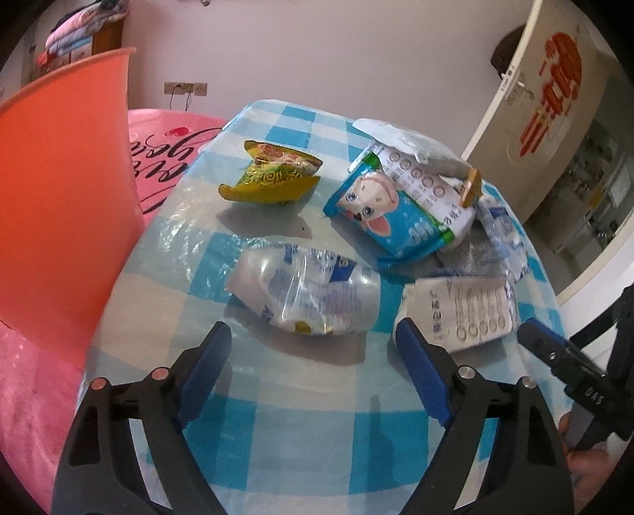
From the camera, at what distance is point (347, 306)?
5.37 inches

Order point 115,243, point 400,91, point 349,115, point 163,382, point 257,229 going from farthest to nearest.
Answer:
1. point 349,115
2. point 400,91
3. point 257,229
4. point 115,243
5. point 163,382

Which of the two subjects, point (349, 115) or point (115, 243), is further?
point (349, 115)

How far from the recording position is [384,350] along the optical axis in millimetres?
151

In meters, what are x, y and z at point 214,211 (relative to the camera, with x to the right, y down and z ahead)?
(-0.082, -0.038, 0.186)

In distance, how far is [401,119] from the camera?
3.972 feet

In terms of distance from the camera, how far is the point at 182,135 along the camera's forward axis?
438mm

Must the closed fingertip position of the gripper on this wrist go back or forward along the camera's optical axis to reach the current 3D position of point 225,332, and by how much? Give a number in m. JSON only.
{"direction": "back", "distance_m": 0.025}

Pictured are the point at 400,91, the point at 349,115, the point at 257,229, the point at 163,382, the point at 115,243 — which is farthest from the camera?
the point at 349,115

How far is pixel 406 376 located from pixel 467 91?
5.189 feet

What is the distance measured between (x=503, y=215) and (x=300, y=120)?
1.058ft

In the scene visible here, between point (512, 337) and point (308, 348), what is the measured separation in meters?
0.227

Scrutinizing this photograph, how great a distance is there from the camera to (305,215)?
211 millimetres

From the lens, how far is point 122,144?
0.364 feet

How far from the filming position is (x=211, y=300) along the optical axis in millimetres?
142

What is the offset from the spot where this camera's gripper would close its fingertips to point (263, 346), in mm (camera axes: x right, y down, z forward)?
(-29, 17, 4)

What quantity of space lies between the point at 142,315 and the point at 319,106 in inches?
57.23

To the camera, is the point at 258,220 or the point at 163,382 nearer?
the point at 163,382

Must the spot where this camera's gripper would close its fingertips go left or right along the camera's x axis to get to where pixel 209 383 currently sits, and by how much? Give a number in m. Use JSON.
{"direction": "left", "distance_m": 0.042}

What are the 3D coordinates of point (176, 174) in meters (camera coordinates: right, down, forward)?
(-0.239, -0.147, 0.357)

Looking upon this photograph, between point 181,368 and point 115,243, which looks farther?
point 115,243

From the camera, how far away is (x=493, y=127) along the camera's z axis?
2.568ft

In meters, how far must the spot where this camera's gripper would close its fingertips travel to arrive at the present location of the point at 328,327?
0.010

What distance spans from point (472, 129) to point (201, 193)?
1.644 metres

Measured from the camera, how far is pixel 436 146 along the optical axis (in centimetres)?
19.9

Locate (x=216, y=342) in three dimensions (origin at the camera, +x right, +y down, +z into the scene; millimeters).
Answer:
(-42, 37, 96)

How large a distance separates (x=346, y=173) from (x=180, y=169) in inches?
11.71
